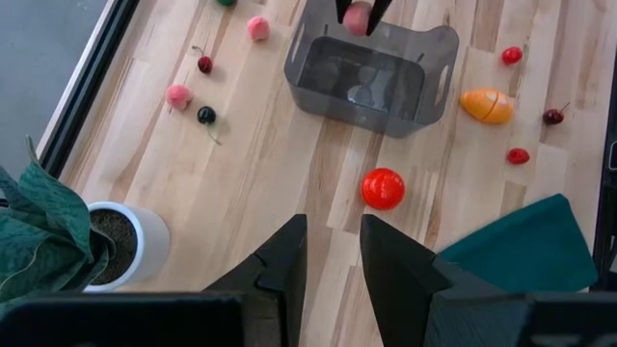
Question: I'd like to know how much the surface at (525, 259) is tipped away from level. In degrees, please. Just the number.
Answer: 1

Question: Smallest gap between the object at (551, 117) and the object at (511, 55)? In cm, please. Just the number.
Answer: 8.4

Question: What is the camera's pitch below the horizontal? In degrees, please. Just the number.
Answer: 79

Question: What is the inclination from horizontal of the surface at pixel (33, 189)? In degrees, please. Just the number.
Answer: 57

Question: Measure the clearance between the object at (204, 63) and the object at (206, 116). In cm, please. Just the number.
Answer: 5.4

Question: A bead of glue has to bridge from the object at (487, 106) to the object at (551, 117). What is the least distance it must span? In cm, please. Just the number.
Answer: 5.7

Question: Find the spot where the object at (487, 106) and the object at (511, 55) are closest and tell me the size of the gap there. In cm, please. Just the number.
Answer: 7.0

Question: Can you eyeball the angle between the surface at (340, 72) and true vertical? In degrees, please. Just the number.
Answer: 89

